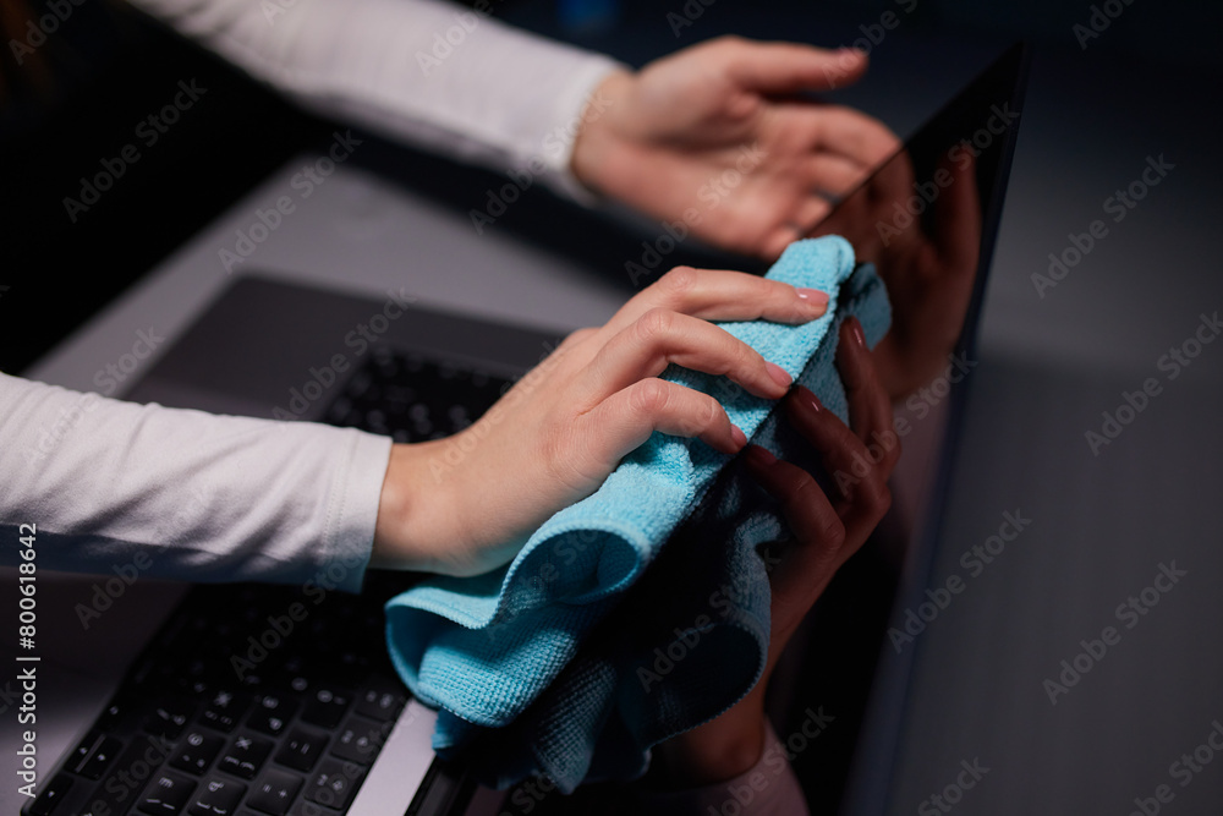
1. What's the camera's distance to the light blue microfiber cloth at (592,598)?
The depth of the light blue microfiber cloth at (592,598) is 336 mm.
